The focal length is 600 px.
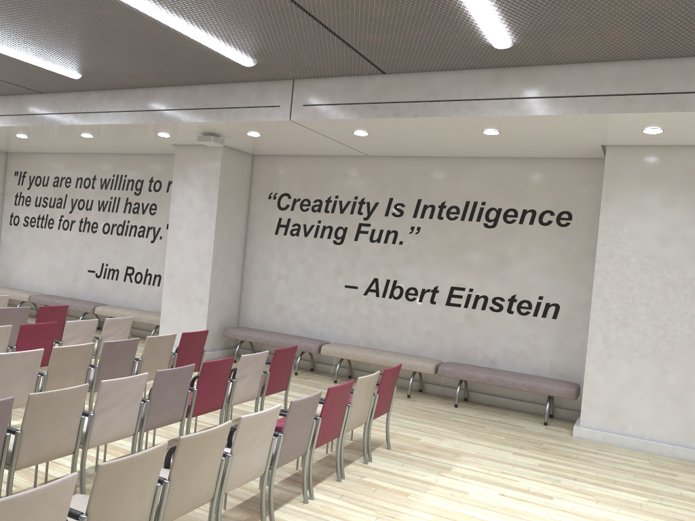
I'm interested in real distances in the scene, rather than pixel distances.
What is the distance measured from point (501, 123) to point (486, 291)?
2.84 m

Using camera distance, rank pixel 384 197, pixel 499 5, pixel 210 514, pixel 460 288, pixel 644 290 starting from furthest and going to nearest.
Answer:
pixel 384 197 → pixel 460 288 → pixel 644 290 → pixel 499 5 → pixel 210 514

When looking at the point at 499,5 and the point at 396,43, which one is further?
the point at 396,43

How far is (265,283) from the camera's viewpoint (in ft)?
33.8

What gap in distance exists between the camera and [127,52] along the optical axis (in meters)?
6.87

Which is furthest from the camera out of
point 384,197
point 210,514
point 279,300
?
point 279,300

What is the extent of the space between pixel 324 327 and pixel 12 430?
6233mm

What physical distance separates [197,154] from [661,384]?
7.50 metres

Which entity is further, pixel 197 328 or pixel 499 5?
pixel 197 328

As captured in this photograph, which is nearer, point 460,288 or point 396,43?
point 396,43

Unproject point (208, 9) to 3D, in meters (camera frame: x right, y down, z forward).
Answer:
(-1.24, -2.25, 5.36)

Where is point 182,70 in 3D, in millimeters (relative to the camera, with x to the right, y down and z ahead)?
(-2028, -2343, 7384)

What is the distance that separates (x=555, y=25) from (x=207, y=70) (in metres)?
4.13

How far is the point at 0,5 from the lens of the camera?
18.9ft

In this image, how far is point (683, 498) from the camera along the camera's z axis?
5.47m

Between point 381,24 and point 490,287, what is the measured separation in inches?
174

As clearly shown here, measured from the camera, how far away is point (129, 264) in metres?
11.7

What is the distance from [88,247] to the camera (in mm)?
12248

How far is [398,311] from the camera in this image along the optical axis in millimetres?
9200

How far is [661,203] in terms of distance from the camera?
689cm

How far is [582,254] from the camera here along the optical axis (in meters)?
8.05

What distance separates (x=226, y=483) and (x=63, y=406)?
4.05ft

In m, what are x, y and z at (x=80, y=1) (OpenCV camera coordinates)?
(-2.42, -2.35, 5.45)
